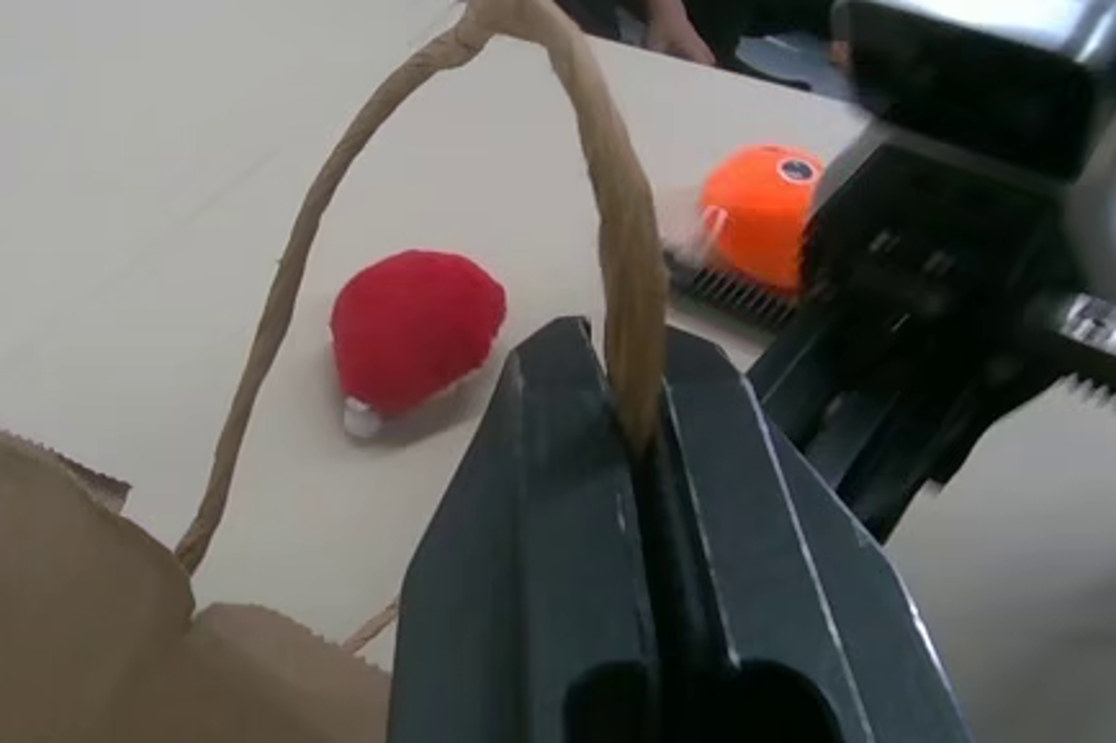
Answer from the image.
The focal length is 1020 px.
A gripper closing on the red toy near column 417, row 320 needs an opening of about 6.6 centimetres.
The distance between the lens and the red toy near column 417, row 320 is 35.9 centimetres.
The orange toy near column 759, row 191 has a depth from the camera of 44.8 centimetres.
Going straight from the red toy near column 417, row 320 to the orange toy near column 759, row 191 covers 17.8 centimetres.
